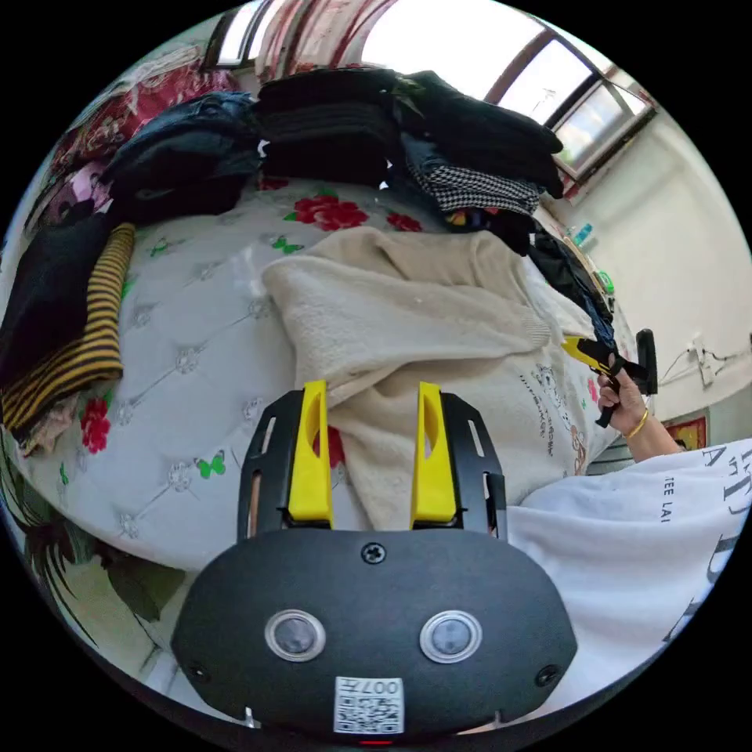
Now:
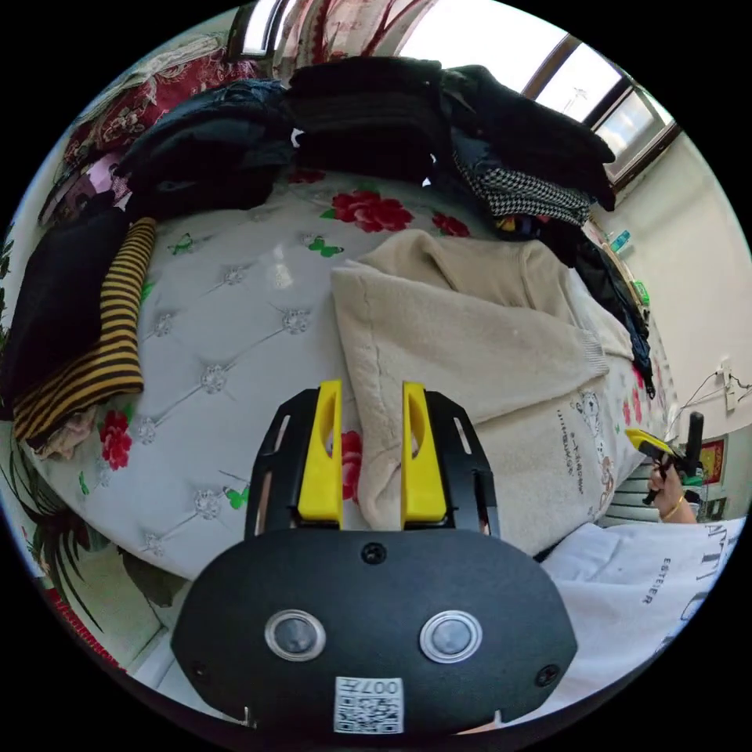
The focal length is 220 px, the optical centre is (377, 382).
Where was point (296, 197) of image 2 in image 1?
[262, 203]
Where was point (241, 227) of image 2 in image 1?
[213, 230]
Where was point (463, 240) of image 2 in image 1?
[414, 234]
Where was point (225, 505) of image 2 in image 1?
[195, 476]
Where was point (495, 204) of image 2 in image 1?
[443, 199]
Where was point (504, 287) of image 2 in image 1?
[453, 274]
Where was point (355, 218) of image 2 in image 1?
[314, 220]
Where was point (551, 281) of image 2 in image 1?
[503, 269]
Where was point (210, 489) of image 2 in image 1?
[182, 461]
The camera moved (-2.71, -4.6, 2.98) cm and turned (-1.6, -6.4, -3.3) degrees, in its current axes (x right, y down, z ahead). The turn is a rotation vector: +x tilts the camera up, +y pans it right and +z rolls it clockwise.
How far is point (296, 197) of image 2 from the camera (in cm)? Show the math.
In image 1: (262, 203)
Lens distortion: too large to triangulate
Depth by eye ≈ 34.2 cm
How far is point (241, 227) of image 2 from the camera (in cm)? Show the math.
In image 1: (213, 230)
Lens distortion: too large to triangulate
Depth by eye ≈ 29.6 cm
